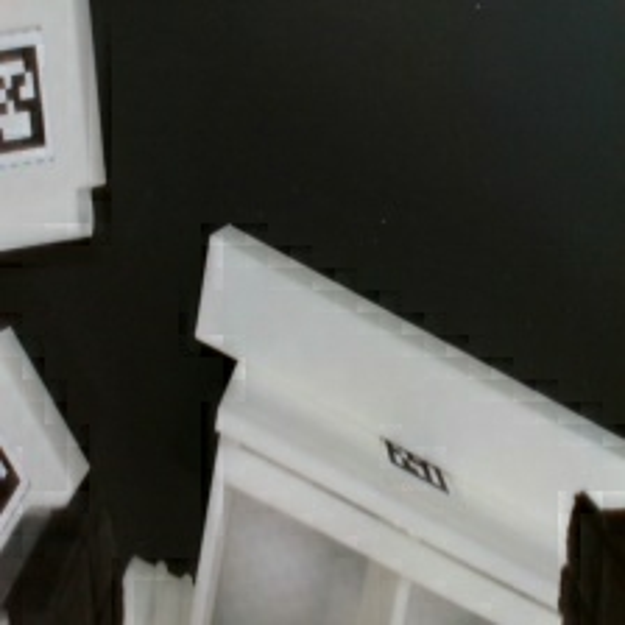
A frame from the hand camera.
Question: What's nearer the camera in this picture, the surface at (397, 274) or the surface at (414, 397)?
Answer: The surface at (414, 397)

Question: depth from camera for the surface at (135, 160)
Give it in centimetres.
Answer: ~16.7 cm

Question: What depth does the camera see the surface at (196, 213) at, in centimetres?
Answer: ~16.9 cm

